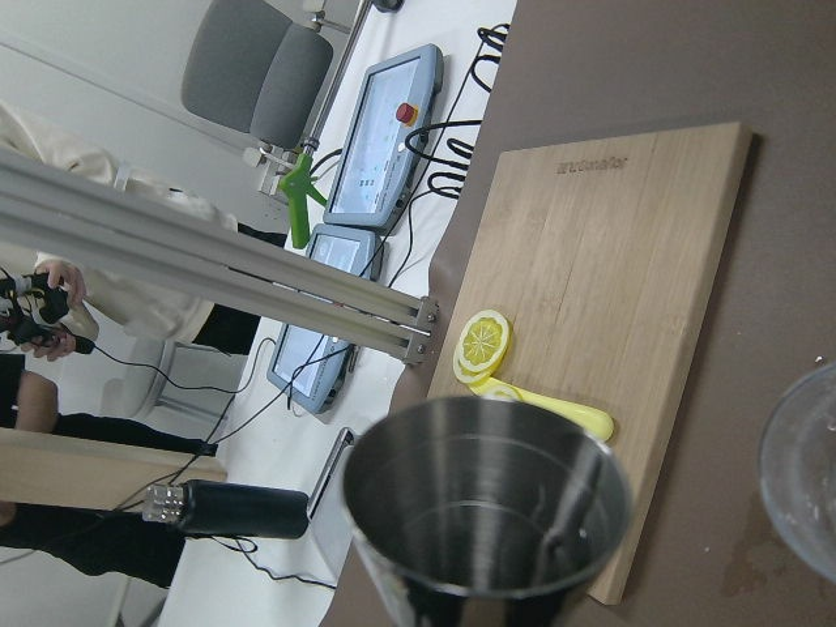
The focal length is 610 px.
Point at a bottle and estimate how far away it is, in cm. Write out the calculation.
Pixel: (204, 508)
Endpoints: (144, 505), (306, 511)
Size in pixels = sqrt((306 - 144)^2 + (511 - 505)^2) = 162 px
Physical size ≈ 22.3 cm
Distance from the camera = focal length * physical size / size in pixels = 610 * 22.3 / 162 = 84.0 cm
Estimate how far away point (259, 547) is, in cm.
100.4
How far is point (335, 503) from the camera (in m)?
0.809
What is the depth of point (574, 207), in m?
0.501
